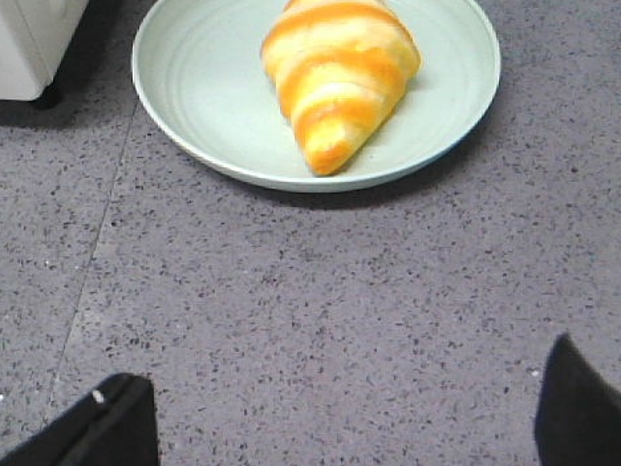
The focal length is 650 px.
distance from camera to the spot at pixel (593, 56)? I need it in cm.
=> 39.0cm
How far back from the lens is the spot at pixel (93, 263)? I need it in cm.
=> 30.7cm
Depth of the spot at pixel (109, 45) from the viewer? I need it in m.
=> 0.400m
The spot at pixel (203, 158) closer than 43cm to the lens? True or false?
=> true
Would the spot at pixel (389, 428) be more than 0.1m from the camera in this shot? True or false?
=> true
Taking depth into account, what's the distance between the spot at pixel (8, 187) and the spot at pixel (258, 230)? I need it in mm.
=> 129mm
